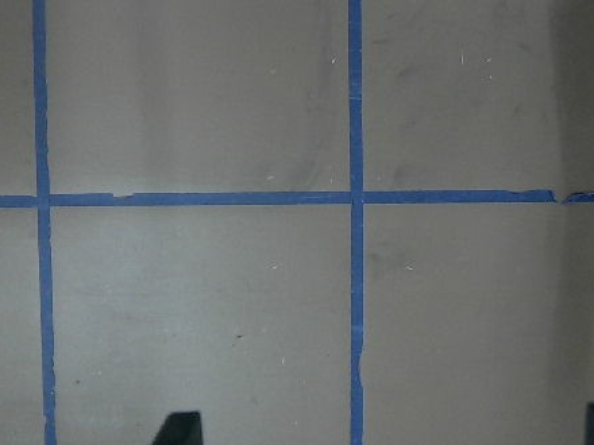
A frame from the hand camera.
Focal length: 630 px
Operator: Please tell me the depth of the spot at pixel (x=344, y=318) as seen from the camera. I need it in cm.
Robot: 49.5 cm
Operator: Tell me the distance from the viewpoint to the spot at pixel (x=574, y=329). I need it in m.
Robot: 0.483 m
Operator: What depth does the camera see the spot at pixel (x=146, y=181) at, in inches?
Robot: 19.5 in
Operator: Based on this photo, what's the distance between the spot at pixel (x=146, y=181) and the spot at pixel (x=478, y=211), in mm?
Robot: 259 mm
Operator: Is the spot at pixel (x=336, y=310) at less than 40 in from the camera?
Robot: yep
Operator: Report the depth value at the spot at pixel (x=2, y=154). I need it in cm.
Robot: 50.1 cm
